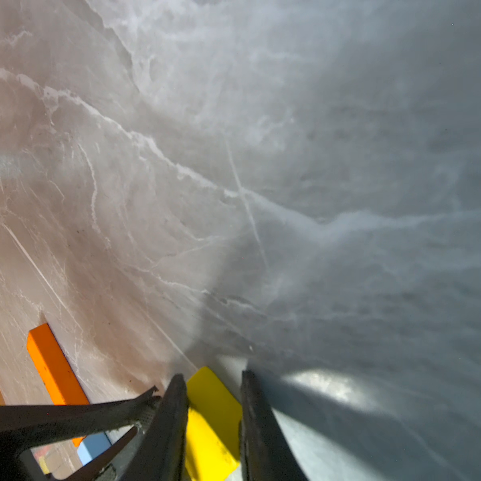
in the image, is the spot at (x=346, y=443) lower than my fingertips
Yes.

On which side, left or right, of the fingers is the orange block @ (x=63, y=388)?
Should be left.

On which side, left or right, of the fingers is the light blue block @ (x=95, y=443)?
Should be left.

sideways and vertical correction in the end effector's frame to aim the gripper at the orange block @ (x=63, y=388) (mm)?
Move the gripper 116 mm left and 102 mm down.

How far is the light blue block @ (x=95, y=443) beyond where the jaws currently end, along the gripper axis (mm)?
Roughly 47 mm.

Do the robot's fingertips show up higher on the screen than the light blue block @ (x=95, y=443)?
Yes.

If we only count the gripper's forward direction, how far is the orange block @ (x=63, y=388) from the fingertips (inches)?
2.8 in forward.

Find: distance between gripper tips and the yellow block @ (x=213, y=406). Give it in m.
0.009 m in a straight line.

